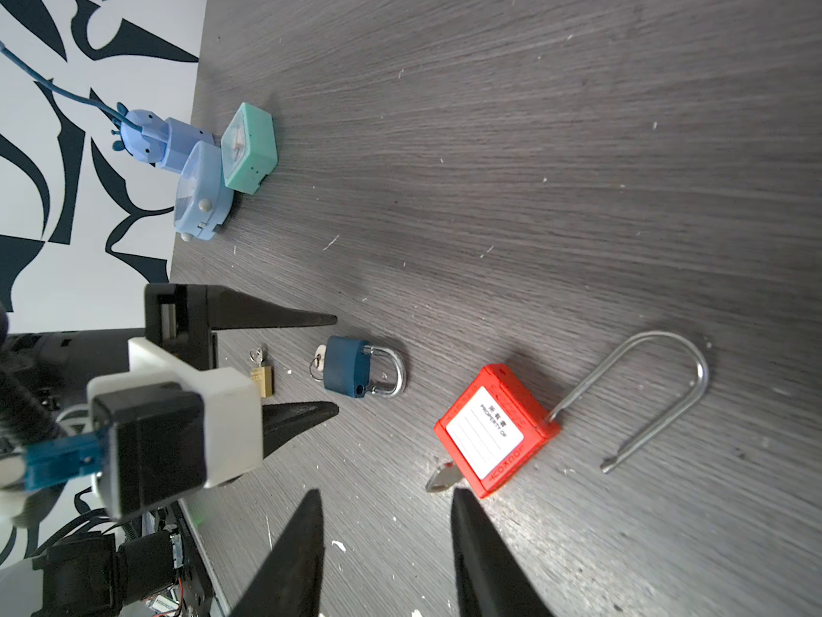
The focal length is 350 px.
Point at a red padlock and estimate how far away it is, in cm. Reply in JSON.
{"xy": [494, 429], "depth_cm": 16.1}
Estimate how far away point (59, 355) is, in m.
0.17
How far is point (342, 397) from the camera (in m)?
0.27
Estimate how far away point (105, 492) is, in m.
0.10
